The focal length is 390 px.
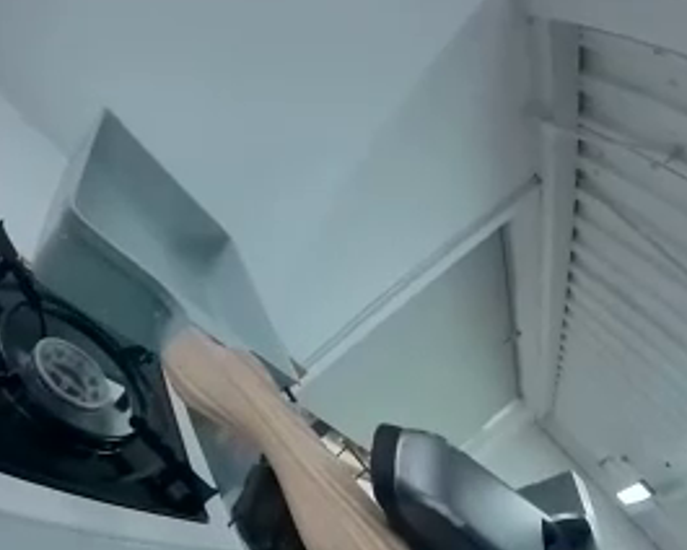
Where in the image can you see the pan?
(141,219)

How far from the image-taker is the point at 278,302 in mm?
1698

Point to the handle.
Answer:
(335, 507)

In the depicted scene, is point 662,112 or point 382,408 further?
point 382,408

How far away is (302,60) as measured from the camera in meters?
1.244

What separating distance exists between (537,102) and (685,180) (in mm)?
794

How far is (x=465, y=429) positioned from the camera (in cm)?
436.4

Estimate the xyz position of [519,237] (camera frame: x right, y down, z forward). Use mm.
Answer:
(1181, -291, 2521)

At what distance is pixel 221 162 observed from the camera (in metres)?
1.293

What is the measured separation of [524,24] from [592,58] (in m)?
0.373

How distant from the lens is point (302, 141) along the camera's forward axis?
139.3 centimetres

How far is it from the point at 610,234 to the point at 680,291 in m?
0.555

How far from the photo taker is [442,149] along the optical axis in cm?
169.9

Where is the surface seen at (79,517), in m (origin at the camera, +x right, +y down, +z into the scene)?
(-0.159, 0.128, 0.181)

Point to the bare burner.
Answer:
[58,374]

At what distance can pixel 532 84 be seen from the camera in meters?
1.725

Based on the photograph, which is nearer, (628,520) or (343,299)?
(343,299)

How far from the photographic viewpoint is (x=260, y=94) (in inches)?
48.92

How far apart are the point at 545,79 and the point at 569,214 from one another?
99.1 cm
